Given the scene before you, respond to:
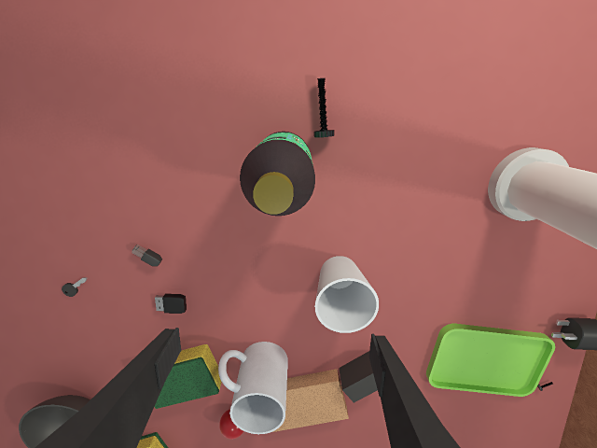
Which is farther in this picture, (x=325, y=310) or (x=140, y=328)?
(x=140, y=328)

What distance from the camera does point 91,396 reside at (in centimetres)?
53.9

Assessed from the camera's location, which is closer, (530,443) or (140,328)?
(140,328)

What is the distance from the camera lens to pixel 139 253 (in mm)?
437

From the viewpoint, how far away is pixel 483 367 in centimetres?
51.3

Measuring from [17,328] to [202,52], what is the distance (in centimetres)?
49.0

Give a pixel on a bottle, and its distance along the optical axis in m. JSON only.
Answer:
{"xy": [274, 184], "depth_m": 0.240}

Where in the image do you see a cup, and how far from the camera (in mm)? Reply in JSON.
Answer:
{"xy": [344, 297], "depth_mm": 447}

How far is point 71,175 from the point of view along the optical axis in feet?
1.36

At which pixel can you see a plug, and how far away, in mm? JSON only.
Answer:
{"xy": [147, 256], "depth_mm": 437}

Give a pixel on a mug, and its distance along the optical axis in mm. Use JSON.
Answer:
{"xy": [257, 379], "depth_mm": 432}

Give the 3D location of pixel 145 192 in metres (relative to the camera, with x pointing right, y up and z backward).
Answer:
(-0.199, 0.040, -0.422)

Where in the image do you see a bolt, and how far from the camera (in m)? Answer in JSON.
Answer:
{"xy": [323, 112], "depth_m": 0.373}

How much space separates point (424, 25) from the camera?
1.173 ft

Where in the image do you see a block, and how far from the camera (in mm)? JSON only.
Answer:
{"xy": [357, 378], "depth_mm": 477}

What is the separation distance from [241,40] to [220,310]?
1.169 feet

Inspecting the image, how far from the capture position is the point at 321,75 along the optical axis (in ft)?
1.23

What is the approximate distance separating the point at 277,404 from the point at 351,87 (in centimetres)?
43.5

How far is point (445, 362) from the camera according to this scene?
0.51 meters

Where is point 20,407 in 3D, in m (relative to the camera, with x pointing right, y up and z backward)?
(-0.468, -0.308, -0.548)

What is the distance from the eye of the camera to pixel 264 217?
433mm

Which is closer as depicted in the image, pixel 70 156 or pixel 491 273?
pixel 70 156

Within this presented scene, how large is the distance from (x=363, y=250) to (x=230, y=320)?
223mm
